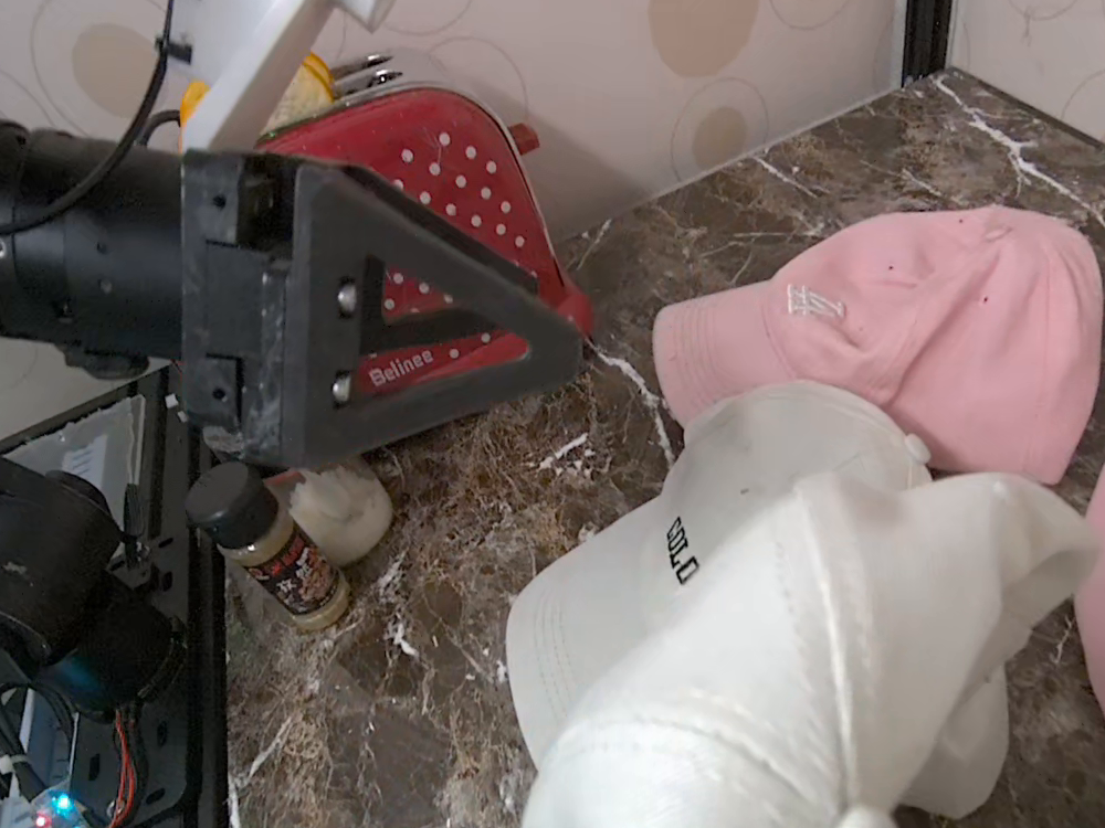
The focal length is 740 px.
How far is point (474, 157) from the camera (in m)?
0.453
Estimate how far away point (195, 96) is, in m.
0.210
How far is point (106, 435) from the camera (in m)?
0.626
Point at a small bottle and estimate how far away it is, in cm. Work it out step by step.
Position in the image: (231, 505)
Endpoints: (202, 475), (339, 616)
Apparent span = √((339 - 202)² + (616 - 475)²) = 197 px
Real span ≈ 11.1 cm
Distance from the camera = focal length × real span / apparent span = 740 × 11.1 / 197 = 41.7 cm
